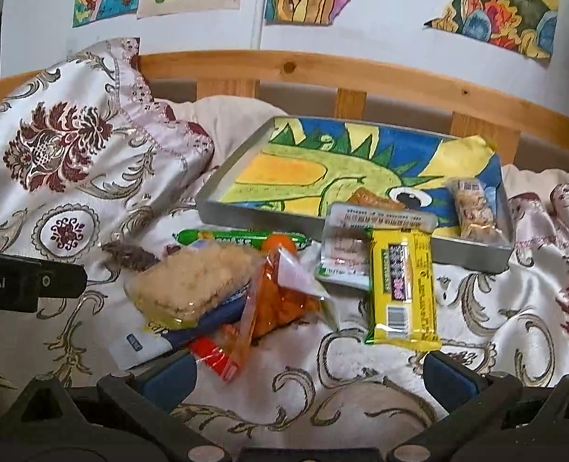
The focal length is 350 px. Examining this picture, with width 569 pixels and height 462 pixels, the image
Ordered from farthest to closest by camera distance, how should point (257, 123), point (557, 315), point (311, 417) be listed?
point (257, 123), point (557, 315), point (311, 417)

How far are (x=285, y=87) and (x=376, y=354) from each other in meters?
0.48

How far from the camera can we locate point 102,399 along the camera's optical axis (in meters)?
0.07

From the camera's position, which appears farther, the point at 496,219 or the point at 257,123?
the point at 257,123

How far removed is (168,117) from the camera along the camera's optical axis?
0.53m

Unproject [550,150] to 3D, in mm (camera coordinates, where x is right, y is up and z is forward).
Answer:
(431, 148, 446)

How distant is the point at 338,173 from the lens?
47.4cm

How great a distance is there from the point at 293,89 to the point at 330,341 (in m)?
0.45

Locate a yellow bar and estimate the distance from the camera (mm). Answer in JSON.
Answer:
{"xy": [401, 290], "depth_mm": 253}

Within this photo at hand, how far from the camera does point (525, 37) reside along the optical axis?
0.43 m

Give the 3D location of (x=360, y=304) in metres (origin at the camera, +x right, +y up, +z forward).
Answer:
(0.063, -0.061, 0.280)

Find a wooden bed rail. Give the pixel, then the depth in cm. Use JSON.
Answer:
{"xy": [352, 70], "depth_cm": 51.0}

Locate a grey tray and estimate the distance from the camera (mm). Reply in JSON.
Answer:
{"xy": [230, 188], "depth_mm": 468}

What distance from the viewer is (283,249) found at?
0.24 m

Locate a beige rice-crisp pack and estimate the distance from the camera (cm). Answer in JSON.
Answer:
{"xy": [191, 281], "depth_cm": 26.5}

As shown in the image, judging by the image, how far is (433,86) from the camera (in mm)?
478

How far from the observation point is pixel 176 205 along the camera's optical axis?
0.43 metres

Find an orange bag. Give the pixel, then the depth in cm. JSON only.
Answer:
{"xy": [283, 306], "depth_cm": 24.4}

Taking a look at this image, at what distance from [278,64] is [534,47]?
0.45 metres

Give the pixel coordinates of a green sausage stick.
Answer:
(222, 236)

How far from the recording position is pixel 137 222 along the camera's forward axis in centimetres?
37.4

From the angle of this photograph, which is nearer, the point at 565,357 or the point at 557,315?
the point at 565,357

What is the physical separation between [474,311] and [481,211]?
0.360ft
